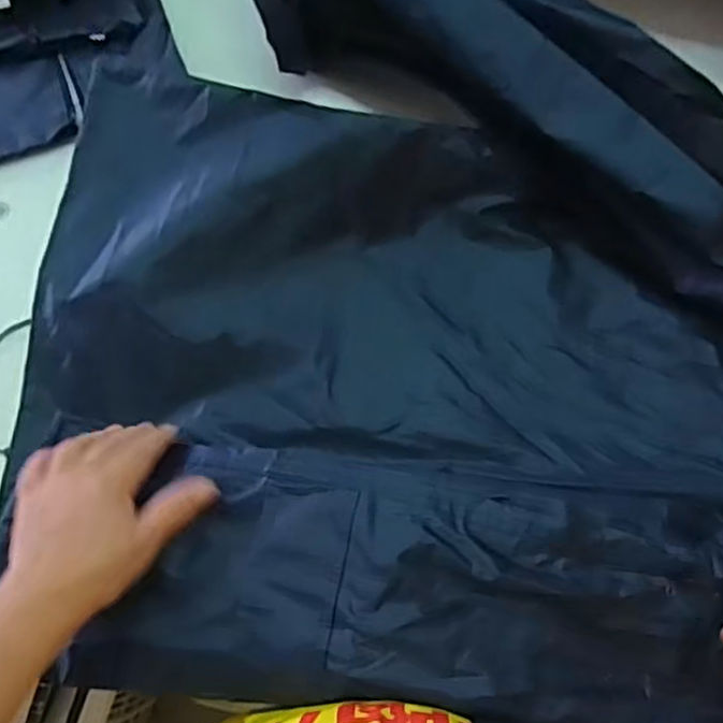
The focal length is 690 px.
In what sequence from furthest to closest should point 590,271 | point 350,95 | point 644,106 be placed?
point 350,95
point 590,271
point 644,106

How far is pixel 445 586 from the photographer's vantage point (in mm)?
405

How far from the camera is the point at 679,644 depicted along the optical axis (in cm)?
40.6

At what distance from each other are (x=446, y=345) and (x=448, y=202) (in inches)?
4.01

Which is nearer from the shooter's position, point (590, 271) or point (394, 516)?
point (394, 516)

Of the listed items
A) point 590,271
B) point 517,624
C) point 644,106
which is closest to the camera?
point 517,624

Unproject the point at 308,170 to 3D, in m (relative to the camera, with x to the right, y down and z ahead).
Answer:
(-0.031, -0.123, 0.511)

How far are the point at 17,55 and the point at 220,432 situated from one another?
0.33 meters

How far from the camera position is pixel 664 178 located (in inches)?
18.11

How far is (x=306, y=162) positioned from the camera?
511 mm

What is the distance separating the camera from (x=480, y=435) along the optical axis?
1.563 ft

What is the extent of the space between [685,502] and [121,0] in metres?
0.56

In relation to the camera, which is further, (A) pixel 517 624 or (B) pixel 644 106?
(B) pixel 644 106

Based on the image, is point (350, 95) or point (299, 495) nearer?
point (299, 495)

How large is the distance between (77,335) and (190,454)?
0.11 m

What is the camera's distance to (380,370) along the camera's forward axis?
1.617 ft

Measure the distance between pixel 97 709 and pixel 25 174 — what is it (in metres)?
0.63

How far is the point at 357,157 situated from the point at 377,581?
0.953 ft

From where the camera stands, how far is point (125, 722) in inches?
38.93

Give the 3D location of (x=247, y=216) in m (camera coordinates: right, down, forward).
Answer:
(-0.073, -0.092, 0.508)

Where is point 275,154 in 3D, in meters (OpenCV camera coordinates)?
(-0.053, -0.132, 0.511)

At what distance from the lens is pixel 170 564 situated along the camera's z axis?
42.2cm

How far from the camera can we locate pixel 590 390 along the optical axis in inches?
19.20
